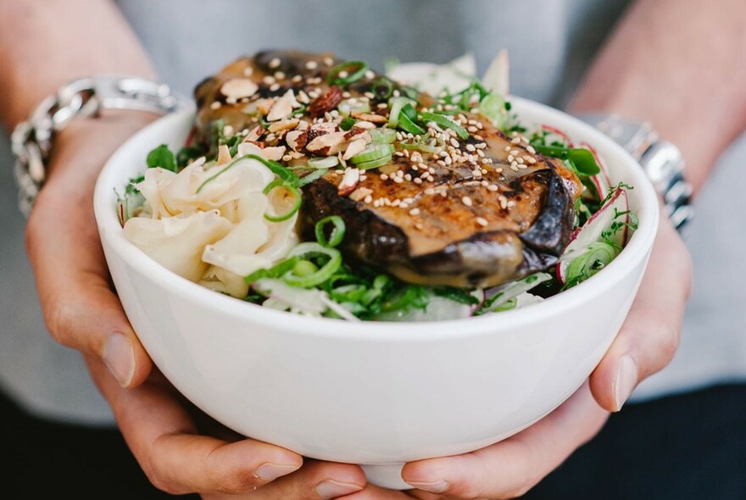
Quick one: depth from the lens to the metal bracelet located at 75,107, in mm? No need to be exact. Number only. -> 425
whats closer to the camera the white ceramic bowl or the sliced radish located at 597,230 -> white ceramic bowl
